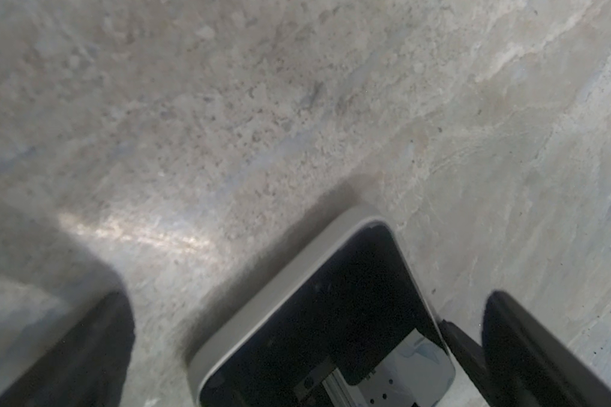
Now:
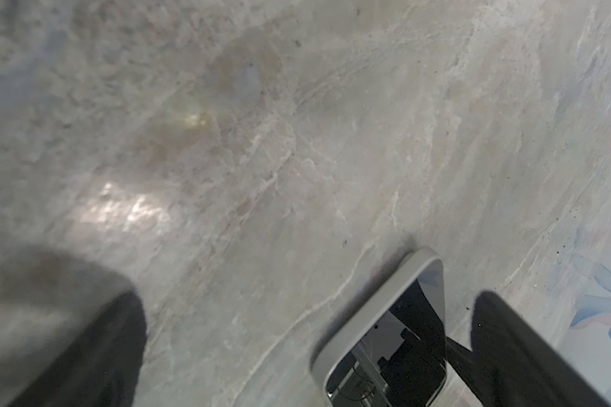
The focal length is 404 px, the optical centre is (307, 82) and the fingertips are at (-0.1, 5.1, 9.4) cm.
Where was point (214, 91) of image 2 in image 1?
[388, 156]
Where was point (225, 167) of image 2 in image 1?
[380, 211]
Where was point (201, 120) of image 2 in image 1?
[377, 175]
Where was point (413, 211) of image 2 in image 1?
[485, 276]
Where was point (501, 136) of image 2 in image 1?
[560, 224]
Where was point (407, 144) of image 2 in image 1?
[491, 217]
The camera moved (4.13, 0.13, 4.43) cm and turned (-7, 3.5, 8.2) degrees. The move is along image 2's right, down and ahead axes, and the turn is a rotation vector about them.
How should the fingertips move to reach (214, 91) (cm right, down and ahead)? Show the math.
Same point in image 1: (388, 156)
Lens distortion: small
Without the rotation = (388, 156) rotated by (7, -3.5, -8.2) degrees = (368, 95)
Shift in x = 368 - 214 = 154 px
Pixels from centre = 368 - 307 = 61 px
Depth = (focal length * move right - pixels from centre * move ahead) / shift = (404 * 4.13 - 61 * 4.43) / 154 = (1668.52 - 270.23) / 154 = 1398.29 / 154 = 9.1 cm
Right of the camera = (x - centre x) * depth / focal length = (214 - 307) * 9.1 / 404 = -2.1 cm
Down from the camera = (y - centre y) * depth / focal length = (91 - 82) * 9.1 / 404 = 0.2 cm
Offset = (right, down, depth) - fingertips = (-2.1, 0.2, 9.1) - (-0.1, 5.1, 9.4) = (-2.0, -4.9, -0.3) cm
Between the fingers? no
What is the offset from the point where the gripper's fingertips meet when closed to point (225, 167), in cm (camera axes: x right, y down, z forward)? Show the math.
Same point in image 1: (380, 211)
Lens distortion: small
Without the rotation = (380, 211) rotated by (7, -3.5, -8.2) degrees = (367, 148)
Shift in x = 367 - 225 = 142 px
Pixels from centre = 367 - 307 = 60 px
Depth = (focal length * move right - pixels from centre * move ahead) / shift = (404 * 4.13 - 60 * 4.43) / 142 = (1668.52 - 265.8) / 142 = 1402.72 / 142 = 9.9 cm
Right of the camera = (x - centre x) * depth / focal length = (225 - 307) * 9.9 / 404 = -2.0 cm
Down from the camera = (y - centre y) * depth / focal length = (167 - 82) * 9.9 / 404 = 2.1 cm
Offset = (right, down, depth) - fingertips = (-2.0, 2.1, 9.9) - (-0.1, 5.1, 9.4) = (-1.9, -3.0, 0.5) cm
Between the fingers? no
